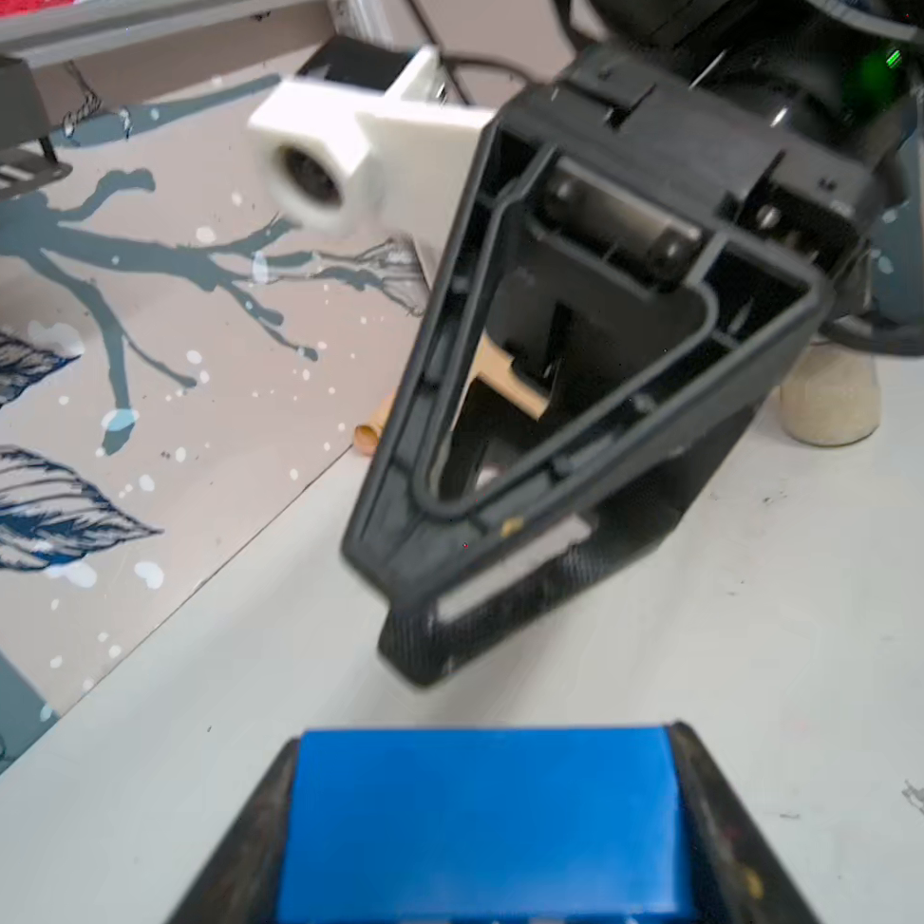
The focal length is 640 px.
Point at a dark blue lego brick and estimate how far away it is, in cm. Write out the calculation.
Location: (447, 821)
Endpoints: (289, 830), (682, 820)
Apparent span = √((682 - 289)² + (830 - 820)²) = 393 px
True span ≈ 4.3 cm
Distance from the camera = focal length × true span / apparent span = 640 × 4.3 / 393 = 7.0 cm
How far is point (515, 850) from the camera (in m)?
0.068
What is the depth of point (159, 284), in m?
0.596
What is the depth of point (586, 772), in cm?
7.4
